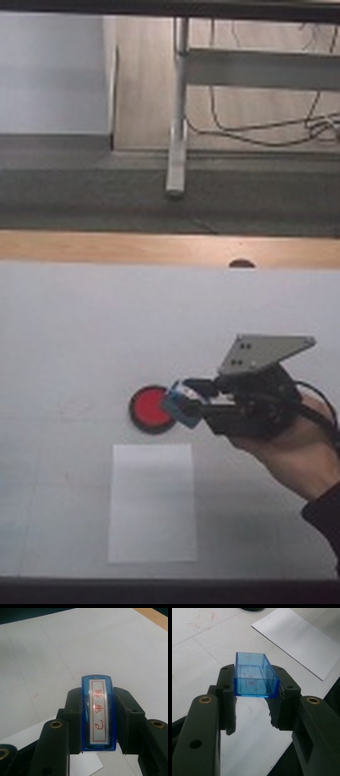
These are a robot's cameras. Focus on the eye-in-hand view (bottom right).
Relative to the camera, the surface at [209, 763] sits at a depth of 4.3 cm.
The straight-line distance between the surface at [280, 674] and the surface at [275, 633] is 18.7 cm.
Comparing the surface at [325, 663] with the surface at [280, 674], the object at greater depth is the surface at [325, 663].
